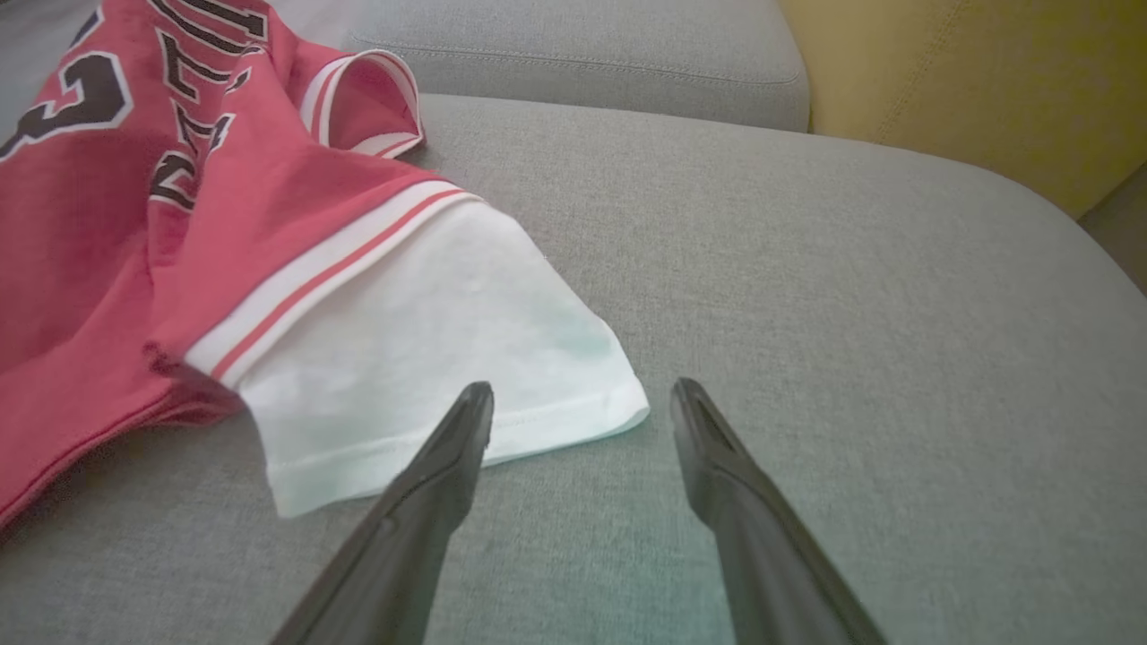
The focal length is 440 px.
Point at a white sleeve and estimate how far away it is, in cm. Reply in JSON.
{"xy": [460, 314], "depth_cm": 17.1}
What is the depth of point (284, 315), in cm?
13.9
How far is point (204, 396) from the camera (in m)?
0.154
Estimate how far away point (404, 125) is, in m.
0.250
